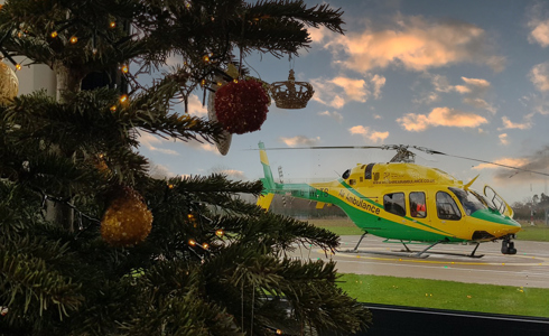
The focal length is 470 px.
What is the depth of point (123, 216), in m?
0.535
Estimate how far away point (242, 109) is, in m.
0.583
